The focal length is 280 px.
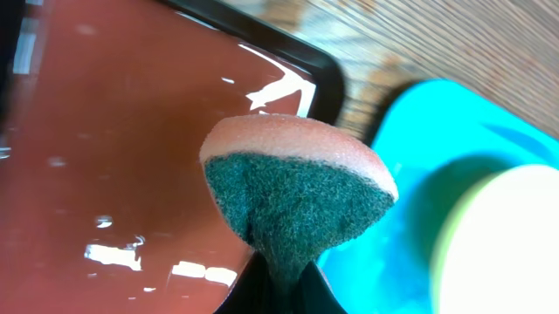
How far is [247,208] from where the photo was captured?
77 millimetres

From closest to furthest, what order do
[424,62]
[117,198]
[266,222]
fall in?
[266,222]
[117,198]
[424,62]

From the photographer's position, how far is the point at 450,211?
266mm

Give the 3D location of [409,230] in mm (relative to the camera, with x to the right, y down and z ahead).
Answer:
(120, 68, 263)

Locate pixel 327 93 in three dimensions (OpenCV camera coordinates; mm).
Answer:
(31, -43, 191)

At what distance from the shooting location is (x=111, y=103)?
0.174 meters

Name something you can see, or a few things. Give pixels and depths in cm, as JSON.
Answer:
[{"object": "sponge", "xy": [297, 205], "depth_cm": 7.4}, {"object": "wet red tray", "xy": [106, 157], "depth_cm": 18.1}]

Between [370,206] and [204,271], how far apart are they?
18.4cm

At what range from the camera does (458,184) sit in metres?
0.263

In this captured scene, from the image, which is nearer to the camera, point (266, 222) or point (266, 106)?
point (266, 222)

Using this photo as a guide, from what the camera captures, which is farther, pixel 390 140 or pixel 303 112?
pixel 390 140

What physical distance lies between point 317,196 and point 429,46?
0.691 ft

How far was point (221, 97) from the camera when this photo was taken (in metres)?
0.190

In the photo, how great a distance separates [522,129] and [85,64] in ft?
1.143

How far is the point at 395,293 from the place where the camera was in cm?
28.0

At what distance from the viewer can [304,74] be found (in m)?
0.199

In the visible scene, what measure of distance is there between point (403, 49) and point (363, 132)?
71 mm

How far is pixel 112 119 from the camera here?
6.95 inches
